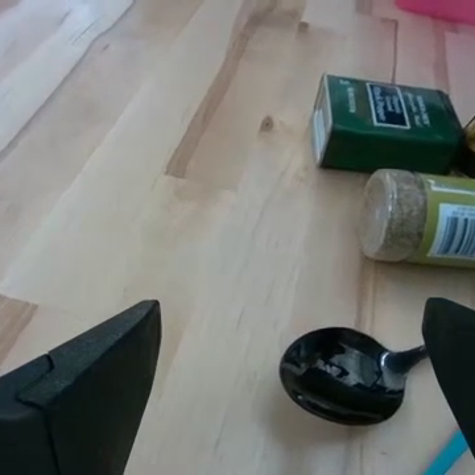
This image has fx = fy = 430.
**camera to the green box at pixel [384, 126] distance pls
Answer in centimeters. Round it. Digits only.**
24

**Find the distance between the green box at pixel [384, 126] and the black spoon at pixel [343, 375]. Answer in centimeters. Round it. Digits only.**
15

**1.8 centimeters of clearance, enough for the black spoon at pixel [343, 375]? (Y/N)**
N

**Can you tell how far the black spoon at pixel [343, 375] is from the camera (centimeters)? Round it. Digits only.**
16

